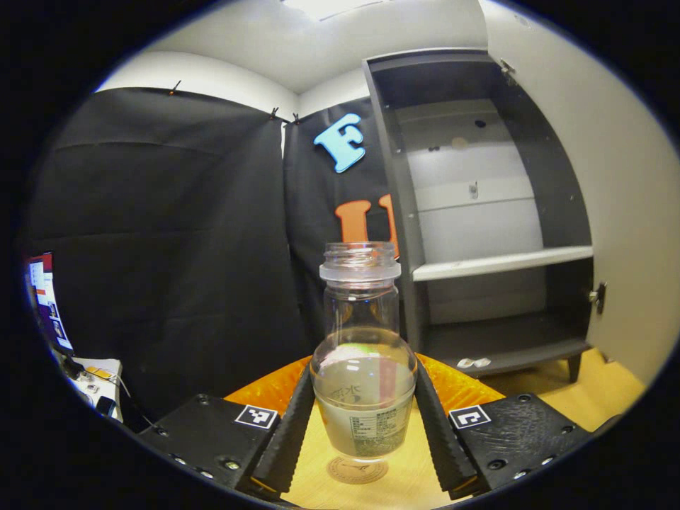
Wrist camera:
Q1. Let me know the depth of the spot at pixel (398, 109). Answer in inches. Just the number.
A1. 23.9

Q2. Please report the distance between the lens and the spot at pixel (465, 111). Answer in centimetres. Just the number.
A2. 50.4

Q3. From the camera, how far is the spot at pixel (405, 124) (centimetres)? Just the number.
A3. 59.7

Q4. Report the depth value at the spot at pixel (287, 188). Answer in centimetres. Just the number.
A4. 103.1

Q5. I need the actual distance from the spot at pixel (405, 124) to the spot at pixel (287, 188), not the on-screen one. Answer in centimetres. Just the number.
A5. 63.8

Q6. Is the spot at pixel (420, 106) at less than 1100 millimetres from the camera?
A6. yes

